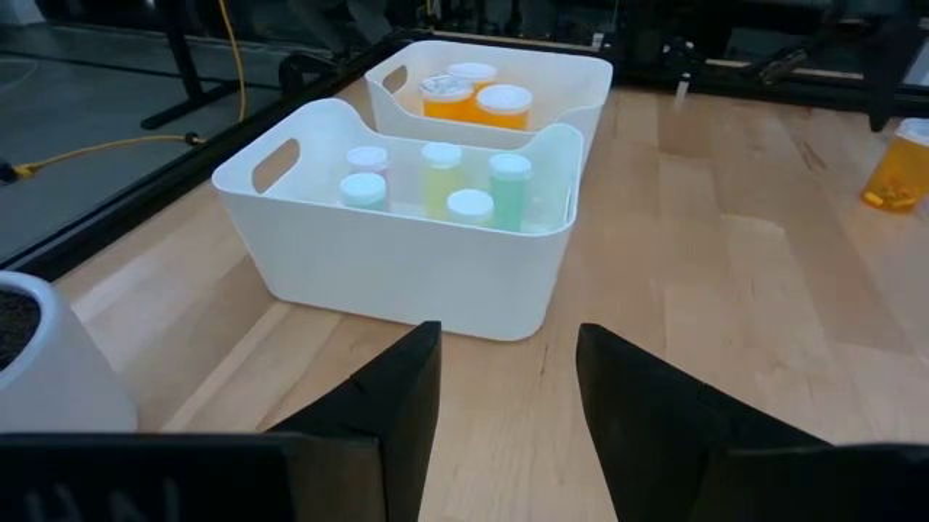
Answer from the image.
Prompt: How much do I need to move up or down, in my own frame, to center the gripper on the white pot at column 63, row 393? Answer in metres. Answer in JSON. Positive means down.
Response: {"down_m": 0.048}

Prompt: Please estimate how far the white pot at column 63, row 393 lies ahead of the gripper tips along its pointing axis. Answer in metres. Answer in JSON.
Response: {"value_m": 0.049}

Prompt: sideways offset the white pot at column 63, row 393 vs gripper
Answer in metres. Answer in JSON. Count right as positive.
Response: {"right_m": -0.161}

